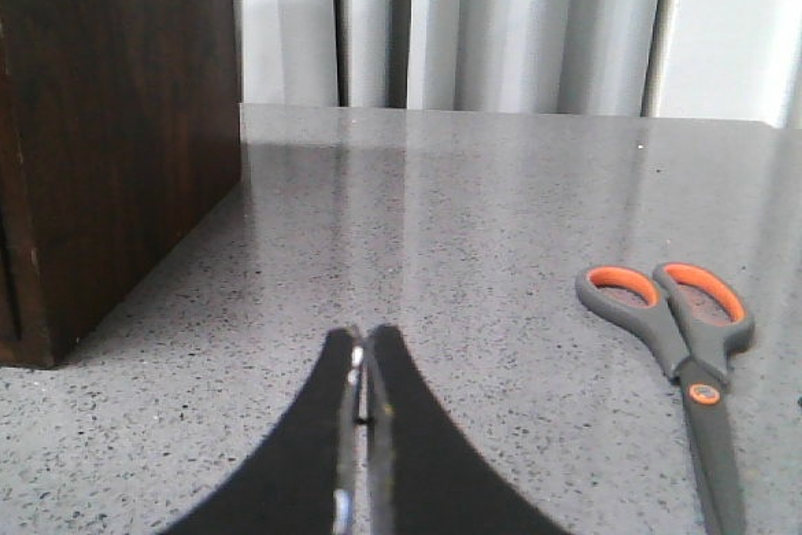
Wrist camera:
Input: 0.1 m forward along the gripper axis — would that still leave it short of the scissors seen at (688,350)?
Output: yep
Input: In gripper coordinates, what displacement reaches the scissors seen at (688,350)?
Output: 0.143 m right / 0.099 m down / 0.154 m forward
